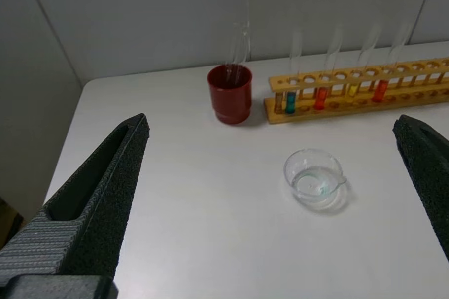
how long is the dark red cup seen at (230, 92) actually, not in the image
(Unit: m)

Around 0.111 m

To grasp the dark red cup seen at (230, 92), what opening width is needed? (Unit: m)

Around 0.072 m

